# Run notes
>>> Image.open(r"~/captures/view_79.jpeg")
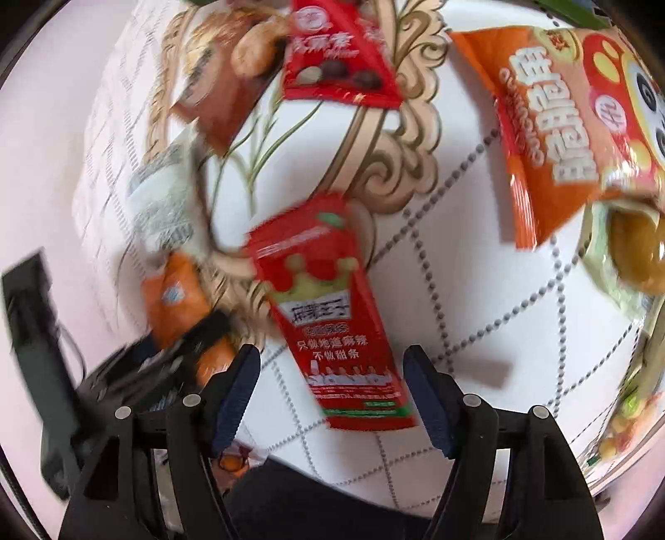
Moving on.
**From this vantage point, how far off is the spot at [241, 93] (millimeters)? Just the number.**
98

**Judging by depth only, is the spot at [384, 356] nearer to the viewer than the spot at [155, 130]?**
yes

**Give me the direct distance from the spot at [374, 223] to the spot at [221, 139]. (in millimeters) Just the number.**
94

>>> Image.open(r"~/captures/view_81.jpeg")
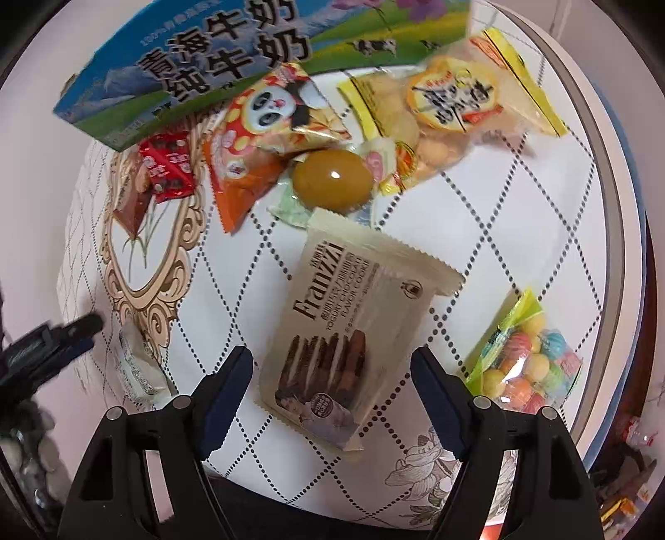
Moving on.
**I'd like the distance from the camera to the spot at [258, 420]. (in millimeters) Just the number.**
150

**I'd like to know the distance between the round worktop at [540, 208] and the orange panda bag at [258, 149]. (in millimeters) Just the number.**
145

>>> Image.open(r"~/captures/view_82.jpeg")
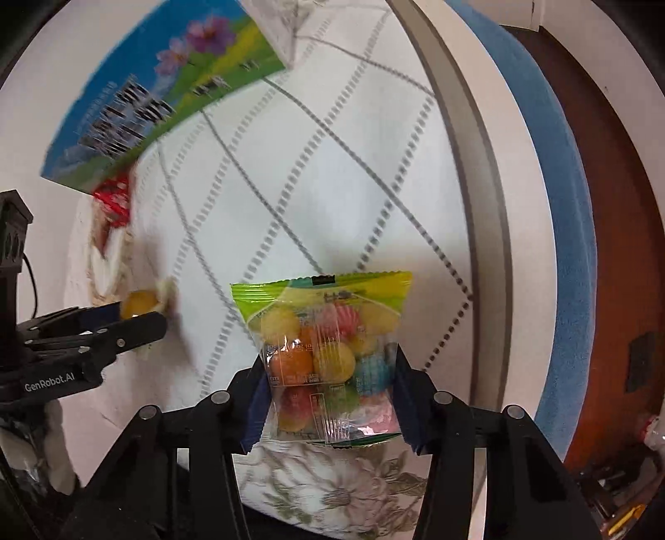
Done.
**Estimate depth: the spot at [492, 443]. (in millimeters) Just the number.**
60

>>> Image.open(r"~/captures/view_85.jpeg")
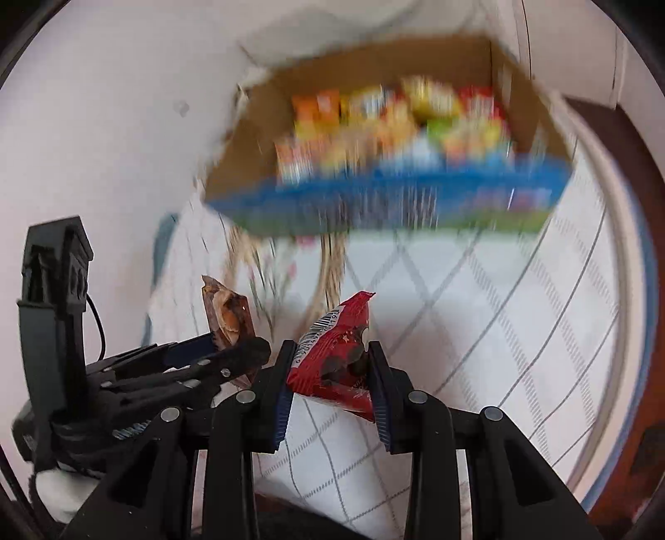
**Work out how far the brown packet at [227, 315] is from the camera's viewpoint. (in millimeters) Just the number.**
161

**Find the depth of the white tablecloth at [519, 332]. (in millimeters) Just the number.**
165

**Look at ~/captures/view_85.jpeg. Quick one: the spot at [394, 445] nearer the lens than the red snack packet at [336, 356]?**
yes

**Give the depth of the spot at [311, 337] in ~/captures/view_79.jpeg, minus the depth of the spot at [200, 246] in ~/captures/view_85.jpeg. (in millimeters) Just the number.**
-303

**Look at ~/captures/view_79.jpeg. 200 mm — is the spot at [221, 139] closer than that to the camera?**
yes

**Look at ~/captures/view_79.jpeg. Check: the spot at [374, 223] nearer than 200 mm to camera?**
yes

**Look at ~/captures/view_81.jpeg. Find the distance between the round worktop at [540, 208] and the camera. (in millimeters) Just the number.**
96

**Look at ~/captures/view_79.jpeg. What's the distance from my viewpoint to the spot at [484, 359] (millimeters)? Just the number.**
85

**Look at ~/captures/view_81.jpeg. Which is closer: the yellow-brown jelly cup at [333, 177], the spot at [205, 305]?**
yellow-brown jelly cup at [333, 177]

